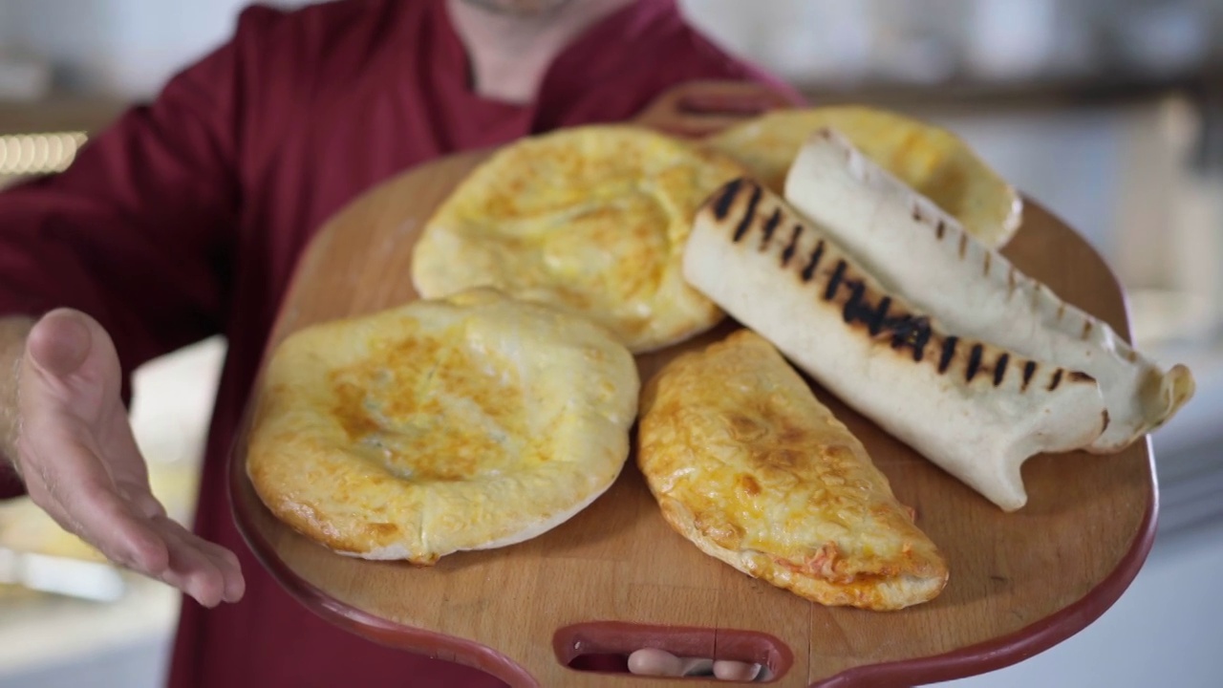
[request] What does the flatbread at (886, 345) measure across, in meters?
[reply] 0.074
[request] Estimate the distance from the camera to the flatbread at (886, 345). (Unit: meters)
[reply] 0.836
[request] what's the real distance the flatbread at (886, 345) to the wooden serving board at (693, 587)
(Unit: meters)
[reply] 0.154
